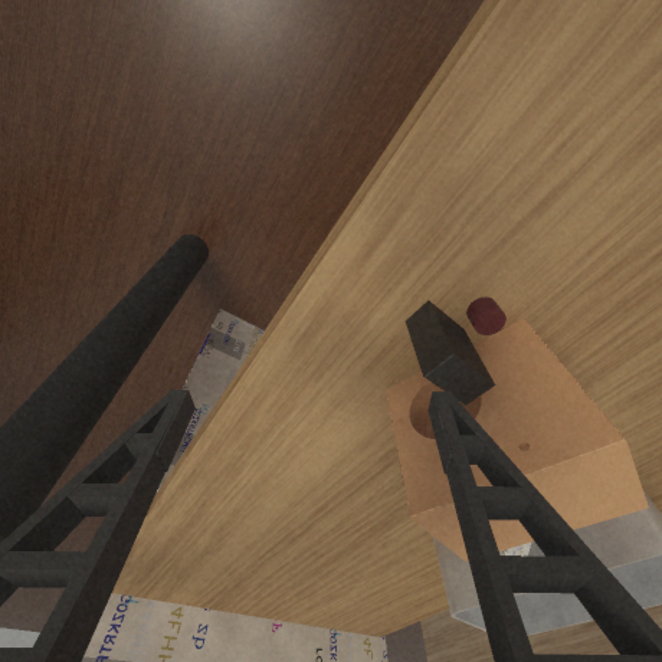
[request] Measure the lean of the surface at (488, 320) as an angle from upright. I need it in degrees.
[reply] 89°
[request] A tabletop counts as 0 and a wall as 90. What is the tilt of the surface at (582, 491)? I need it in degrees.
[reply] 0°
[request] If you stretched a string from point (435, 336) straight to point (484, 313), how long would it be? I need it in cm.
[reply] 4 centimeters
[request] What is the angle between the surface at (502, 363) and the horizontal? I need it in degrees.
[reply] 90°
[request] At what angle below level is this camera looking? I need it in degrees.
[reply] 55°
